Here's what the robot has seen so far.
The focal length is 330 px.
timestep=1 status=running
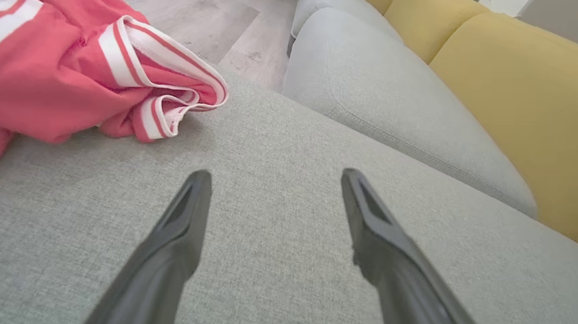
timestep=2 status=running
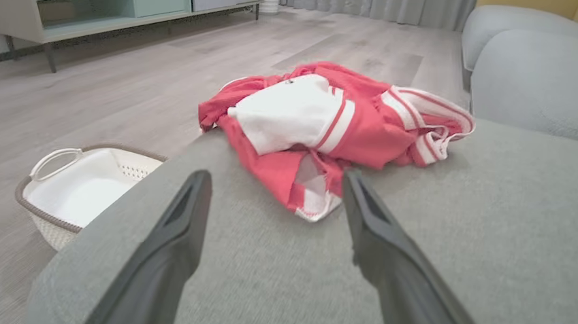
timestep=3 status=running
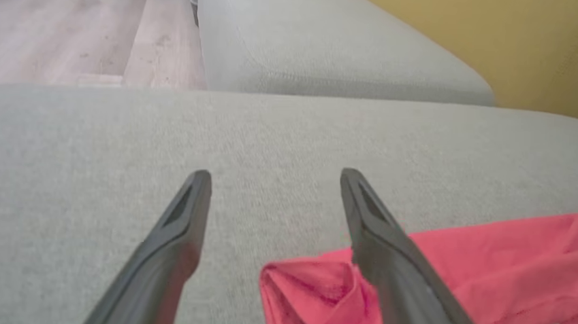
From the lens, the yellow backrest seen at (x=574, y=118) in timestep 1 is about 80.6 centimetres away.
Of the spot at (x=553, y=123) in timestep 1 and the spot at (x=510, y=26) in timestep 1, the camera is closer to the spot at (x=553, y=123) in timestep 1.
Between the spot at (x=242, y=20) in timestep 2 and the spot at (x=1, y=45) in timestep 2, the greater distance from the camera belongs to the spot at (x=242, y=20) in timestep 2.
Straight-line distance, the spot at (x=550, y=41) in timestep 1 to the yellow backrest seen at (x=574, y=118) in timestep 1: 38.1 centimetres.
